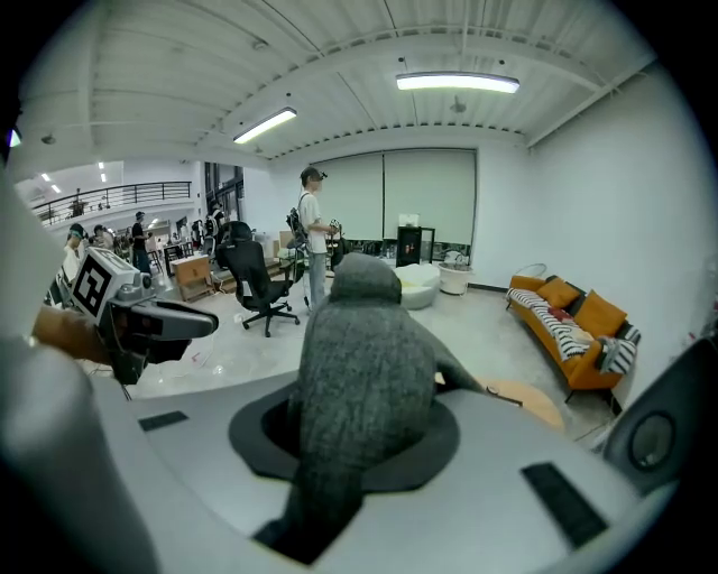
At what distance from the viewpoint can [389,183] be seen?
2804mm

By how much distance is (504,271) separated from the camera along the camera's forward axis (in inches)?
90.46

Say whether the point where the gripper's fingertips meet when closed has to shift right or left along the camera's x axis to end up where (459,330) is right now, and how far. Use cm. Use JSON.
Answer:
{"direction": "right", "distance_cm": 114.1}

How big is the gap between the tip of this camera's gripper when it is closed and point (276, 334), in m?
1.734

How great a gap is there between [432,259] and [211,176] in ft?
28.233

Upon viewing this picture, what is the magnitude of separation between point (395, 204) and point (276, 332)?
283.7 cm

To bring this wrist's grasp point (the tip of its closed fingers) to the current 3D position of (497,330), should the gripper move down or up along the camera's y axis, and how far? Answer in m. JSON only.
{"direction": "down", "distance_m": 0.432}

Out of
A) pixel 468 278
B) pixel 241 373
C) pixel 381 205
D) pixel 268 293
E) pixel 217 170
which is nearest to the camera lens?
pixel 241 373

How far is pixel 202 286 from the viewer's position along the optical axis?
254.7cm

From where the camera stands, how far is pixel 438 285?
201.9cm

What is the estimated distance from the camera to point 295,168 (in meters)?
3.274

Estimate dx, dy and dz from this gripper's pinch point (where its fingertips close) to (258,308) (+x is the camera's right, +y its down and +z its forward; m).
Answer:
(-0.868, 0.154, 1.350)

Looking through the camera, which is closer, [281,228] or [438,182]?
[438,182]

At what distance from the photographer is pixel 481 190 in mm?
2110

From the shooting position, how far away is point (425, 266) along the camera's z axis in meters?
2.353

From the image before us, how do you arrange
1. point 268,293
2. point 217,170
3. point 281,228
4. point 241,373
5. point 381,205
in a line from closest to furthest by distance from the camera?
point 241,373 → point 268,293 → point 381,205 → point 281,228 → point 217,170

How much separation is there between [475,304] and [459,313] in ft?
1.477

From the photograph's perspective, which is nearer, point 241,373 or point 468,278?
point 241,373

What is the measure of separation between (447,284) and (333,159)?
128.22 inches

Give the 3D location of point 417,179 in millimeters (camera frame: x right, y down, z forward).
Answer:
(1152, -1888, 2598)

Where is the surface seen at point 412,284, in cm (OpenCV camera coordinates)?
(81.2, -3.4, 223.5)

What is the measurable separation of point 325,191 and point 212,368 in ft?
11.775

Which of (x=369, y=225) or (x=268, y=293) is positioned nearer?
(x=268, y=293)

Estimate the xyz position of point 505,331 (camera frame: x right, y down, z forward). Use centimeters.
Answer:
(169.1, 49.5, 147.2)

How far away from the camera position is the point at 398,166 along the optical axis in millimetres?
2636

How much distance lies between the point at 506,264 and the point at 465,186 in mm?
1480

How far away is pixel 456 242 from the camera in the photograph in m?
2.686
